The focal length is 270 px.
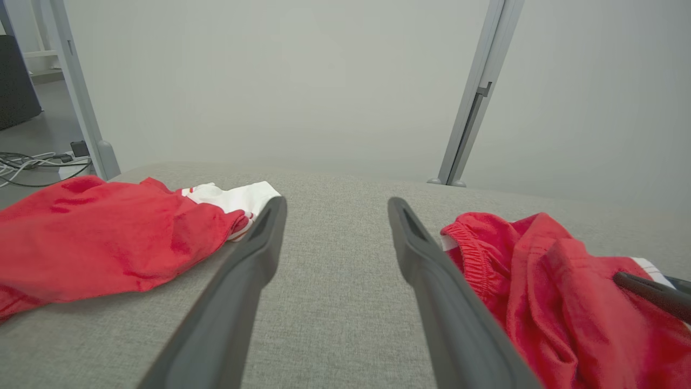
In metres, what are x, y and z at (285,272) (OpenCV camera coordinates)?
(-0.053, 0.074, 0.233)

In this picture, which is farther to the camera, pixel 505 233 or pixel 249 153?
pixel 249 153

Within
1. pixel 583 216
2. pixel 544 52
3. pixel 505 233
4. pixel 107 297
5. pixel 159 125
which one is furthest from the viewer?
pixel 159 125

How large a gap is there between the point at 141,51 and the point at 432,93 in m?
0.707

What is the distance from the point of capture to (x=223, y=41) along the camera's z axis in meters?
0.596

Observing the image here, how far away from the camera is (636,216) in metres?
0.407

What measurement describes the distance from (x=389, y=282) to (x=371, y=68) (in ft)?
1.705

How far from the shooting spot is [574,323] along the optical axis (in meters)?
0.146

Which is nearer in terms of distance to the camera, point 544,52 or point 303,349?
point 303,349

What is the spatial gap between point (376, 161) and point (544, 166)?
17.63 inches

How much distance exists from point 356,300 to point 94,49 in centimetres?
86.4

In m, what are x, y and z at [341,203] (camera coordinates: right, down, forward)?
(-0.006, 0.020, 0.343)

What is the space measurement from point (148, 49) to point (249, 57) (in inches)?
9.91

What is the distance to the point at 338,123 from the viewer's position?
2.211 feet

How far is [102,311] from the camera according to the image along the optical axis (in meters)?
0.189

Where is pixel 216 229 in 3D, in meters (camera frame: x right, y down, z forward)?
(-0.109, 0.034, 0.221)

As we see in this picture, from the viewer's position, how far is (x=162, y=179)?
15.12 inches

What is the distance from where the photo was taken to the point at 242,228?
244 millimetres

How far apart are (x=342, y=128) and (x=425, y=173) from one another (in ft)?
0.849

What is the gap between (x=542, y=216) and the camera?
0.234m

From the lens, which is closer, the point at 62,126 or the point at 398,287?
the point at 398,287

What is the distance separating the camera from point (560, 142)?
2.166ft

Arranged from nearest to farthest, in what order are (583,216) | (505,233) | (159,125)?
(505,233), (583,216), (159,125)
